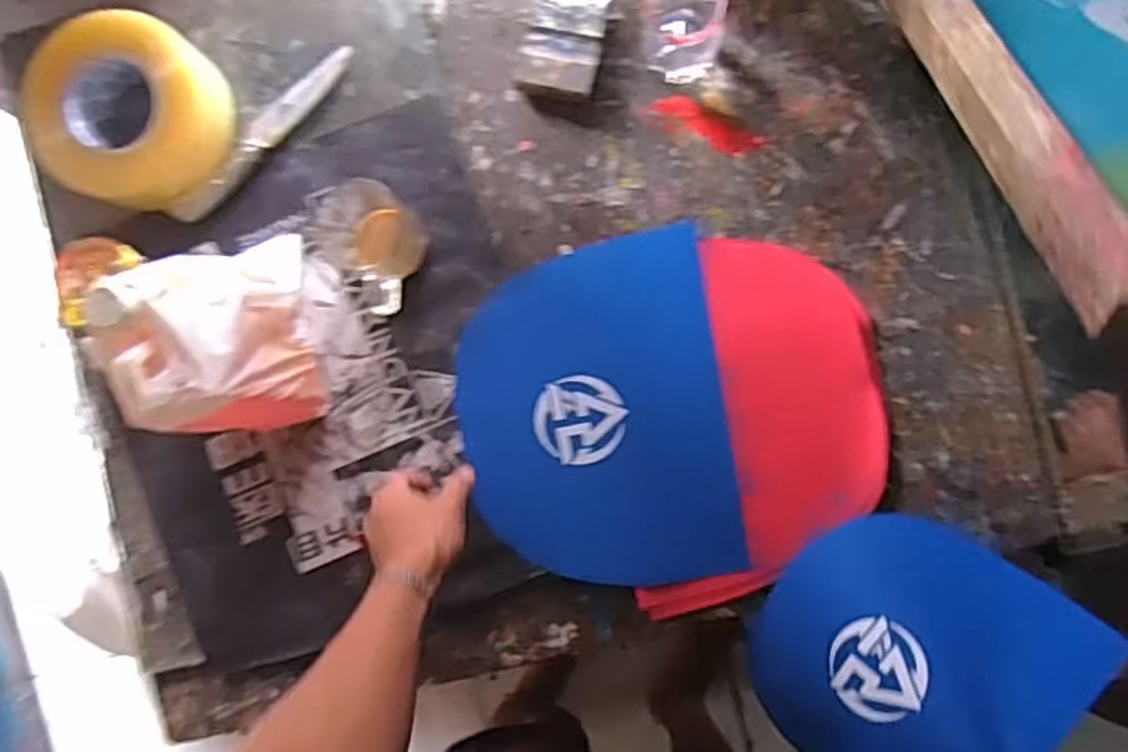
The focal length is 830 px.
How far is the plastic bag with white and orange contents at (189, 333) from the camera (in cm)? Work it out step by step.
Edges: (82, 333), (327, 333)
Real size ≈ 18.0 cm
Apparent size = 327 − 82 = 245 px
Distance from the camera = focal length × real size / apparent size = 830 × 18.0 / 245 = 61.0 cm
